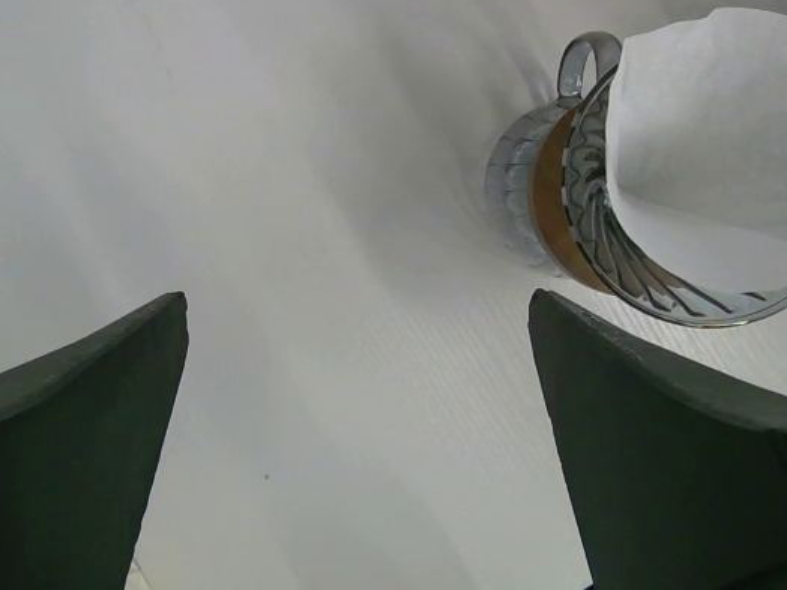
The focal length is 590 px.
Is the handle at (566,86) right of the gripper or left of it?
right

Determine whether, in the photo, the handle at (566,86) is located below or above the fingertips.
above

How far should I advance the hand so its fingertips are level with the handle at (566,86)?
22.0 cm

